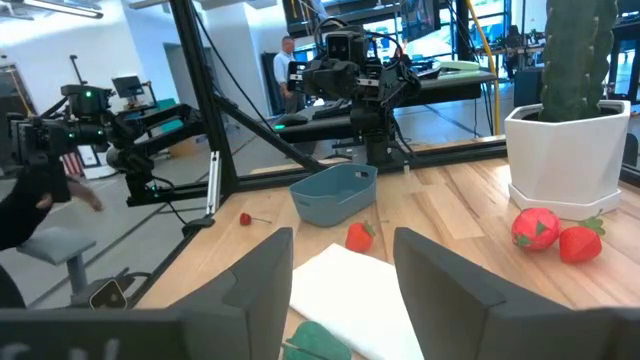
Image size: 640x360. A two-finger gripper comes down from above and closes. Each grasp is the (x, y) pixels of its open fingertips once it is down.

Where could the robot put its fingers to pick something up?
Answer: [[341, 232], [379, 246]]

